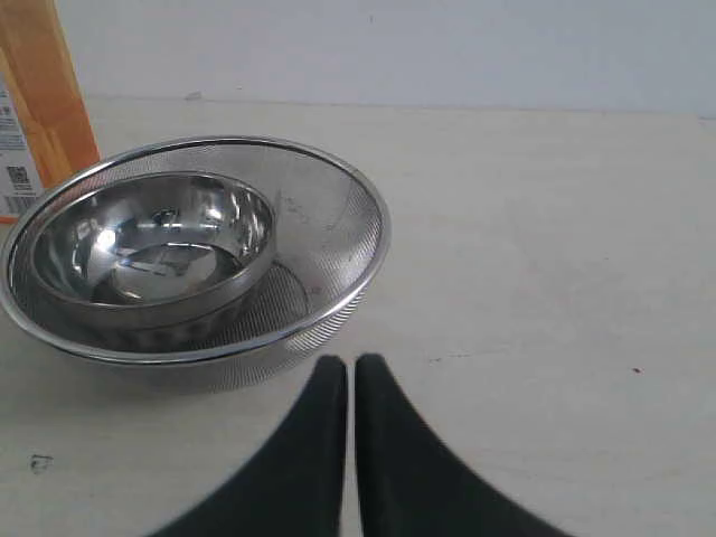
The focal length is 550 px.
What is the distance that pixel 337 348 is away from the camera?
33.8 centimetres

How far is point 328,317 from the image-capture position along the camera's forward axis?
0.250m

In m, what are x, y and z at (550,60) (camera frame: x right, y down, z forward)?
(0.207, -0.199, 0.594)

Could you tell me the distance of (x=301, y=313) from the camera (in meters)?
0.342

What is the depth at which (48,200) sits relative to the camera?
314 millimetres

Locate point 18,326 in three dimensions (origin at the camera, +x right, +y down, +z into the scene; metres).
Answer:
(-0.145, 0.034, 0.239)

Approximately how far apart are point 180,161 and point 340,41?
295 millimetres

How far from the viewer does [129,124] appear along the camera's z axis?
57.7 cm

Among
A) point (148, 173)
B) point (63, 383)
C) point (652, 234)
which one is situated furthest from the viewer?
point (652, 234)

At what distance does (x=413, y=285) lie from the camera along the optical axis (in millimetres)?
385

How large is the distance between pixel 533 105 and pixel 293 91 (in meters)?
0.271

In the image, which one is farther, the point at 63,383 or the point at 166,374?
the point at 63,383

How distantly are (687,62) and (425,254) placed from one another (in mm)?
400

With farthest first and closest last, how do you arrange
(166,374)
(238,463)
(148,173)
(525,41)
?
(525,41), (148,173), (238,463), (166,374)

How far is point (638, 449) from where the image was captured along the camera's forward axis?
0.942 ft

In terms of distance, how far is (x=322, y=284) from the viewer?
0.356 metres

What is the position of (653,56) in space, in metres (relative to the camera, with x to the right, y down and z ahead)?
(0.312, -0.201, 0.587)

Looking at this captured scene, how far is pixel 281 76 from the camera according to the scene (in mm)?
616

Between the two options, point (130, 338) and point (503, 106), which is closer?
point (130, 338)

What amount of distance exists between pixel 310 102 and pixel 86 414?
431mm

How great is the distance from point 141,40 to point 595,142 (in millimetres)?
488

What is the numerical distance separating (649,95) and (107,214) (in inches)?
22.36
